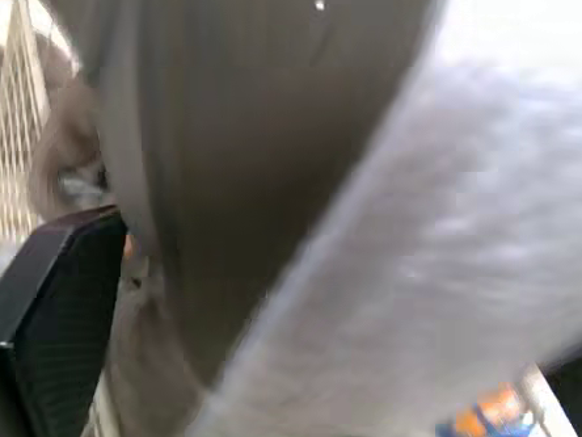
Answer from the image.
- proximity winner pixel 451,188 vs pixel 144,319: pixel 451,188
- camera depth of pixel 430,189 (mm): 66
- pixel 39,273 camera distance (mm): 69
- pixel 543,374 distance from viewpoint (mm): 82
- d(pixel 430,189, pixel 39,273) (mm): 53
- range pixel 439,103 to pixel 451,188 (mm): 11
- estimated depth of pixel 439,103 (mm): 61
